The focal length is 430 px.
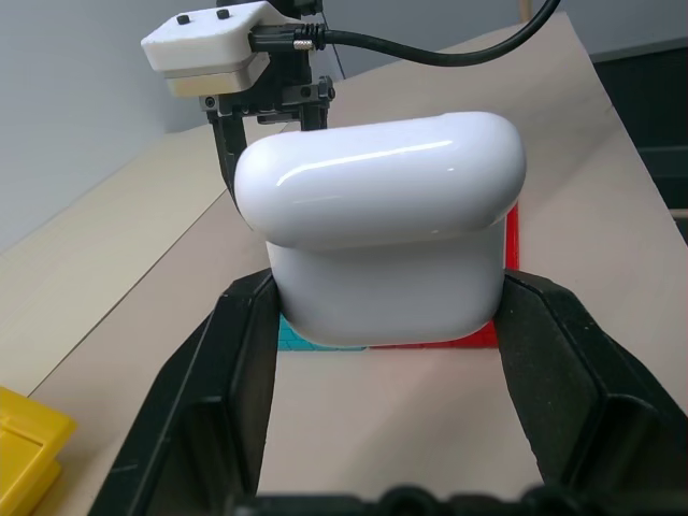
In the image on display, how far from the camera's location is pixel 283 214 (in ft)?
0.233

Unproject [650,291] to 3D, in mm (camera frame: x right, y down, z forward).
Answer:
(124, 13, 170)

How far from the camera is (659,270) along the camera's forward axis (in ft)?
0.579

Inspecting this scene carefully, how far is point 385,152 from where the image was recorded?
2.75 inches

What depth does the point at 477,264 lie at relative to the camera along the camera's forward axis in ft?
0.273

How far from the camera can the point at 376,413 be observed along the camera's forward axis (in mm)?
171

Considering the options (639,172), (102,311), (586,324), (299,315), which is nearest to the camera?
(586,324)

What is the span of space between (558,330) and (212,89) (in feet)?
0.516

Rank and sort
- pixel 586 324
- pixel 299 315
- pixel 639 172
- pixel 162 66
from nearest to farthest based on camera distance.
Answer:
pixel 586 324
pixel 299 315
pixel 162 66
pixel 639 172

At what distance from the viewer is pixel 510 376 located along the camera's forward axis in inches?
3.39

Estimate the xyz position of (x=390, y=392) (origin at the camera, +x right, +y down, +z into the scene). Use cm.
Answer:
(1.9, 5.6, 17.7)

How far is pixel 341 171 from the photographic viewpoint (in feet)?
0.229

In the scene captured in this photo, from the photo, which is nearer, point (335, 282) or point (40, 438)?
point (335, 282)

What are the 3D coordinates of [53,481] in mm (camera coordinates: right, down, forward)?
(-140, 107, 202)

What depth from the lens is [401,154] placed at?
6.9cm

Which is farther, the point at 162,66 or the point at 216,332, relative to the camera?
the point at 162,66

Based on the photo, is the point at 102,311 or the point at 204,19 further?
the point at 102,311

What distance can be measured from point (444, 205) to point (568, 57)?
0.459m

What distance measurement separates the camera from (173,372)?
0.212 feet

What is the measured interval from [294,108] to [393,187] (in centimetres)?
15.5

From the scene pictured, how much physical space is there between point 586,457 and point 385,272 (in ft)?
0.147

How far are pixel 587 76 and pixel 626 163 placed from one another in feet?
0.562

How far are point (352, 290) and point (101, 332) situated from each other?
0.299 m
